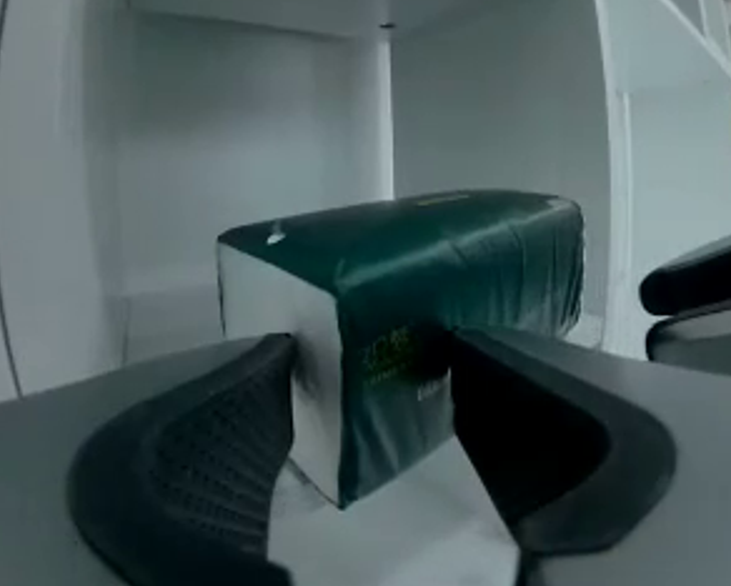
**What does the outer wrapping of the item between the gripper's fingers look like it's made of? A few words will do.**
Thin, shiny plastic film

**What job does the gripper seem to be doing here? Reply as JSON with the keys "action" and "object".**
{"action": "grasping or placing", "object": "dark green wrapped pack"}

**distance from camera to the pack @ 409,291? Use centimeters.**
Estimated at 9.9 centimeters.

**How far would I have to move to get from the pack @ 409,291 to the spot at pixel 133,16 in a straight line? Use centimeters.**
About 31.6 centimeters, straight-line.

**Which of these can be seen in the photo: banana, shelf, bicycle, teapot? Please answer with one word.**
Shelf

